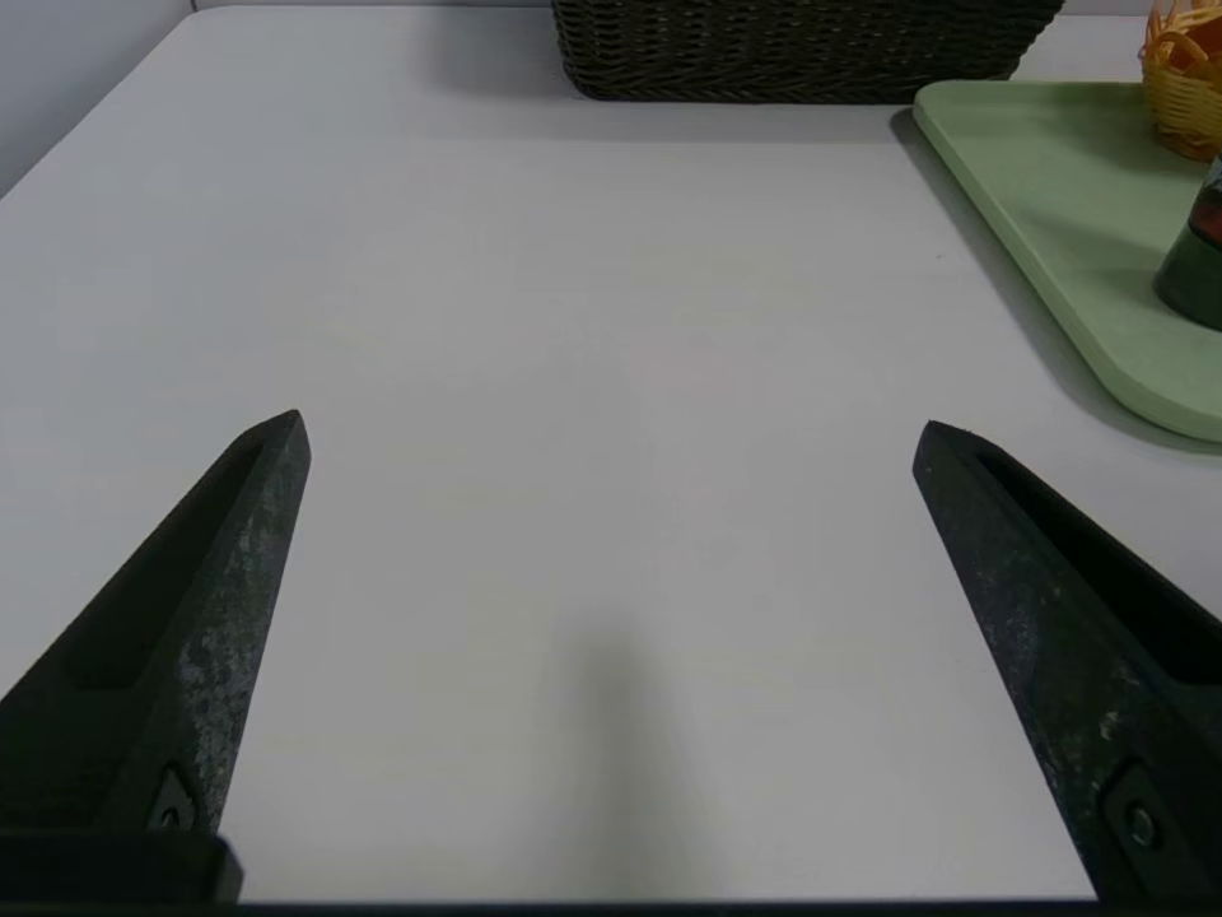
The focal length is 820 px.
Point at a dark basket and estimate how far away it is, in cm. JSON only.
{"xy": [647, 49], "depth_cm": 41.0}
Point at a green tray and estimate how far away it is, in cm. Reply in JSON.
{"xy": [1072, 180], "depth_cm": 37.2}
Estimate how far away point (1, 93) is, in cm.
38.7
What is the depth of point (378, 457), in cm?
25.0
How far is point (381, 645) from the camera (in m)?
0.204
